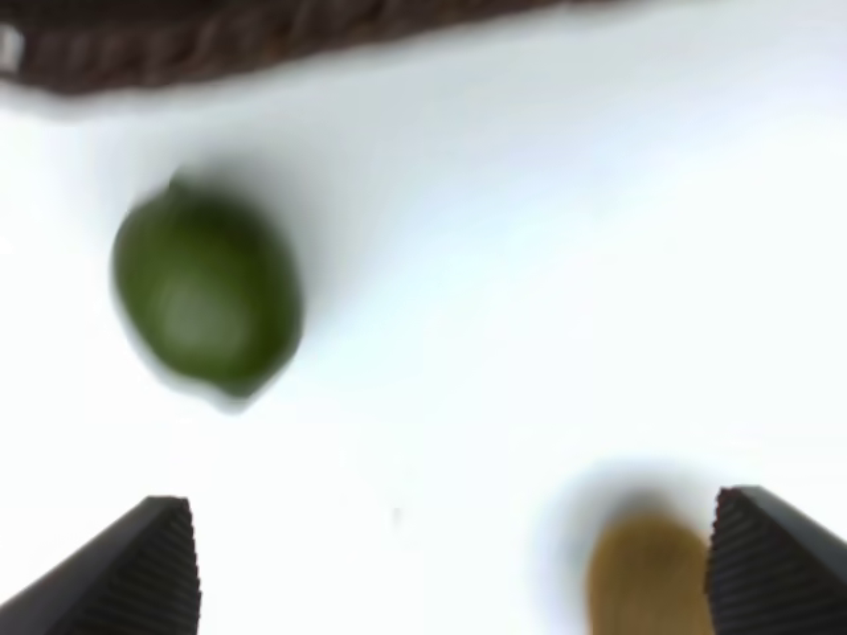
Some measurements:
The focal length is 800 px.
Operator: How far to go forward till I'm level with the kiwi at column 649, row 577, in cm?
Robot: Something like 14.3cm.
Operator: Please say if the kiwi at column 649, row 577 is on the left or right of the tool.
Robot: Right.
